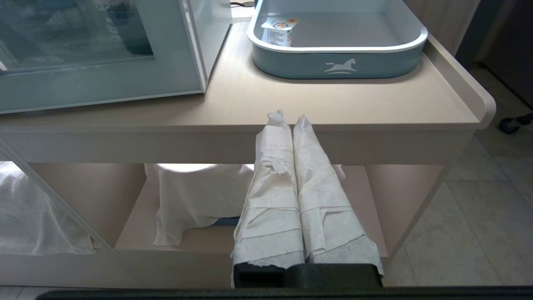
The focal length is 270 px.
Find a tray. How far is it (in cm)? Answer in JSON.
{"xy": [359, 38], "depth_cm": 63.9}
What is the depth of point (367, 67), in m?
0.492
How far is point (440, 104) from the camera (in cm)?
44.7
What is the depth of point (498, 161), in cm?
150.2
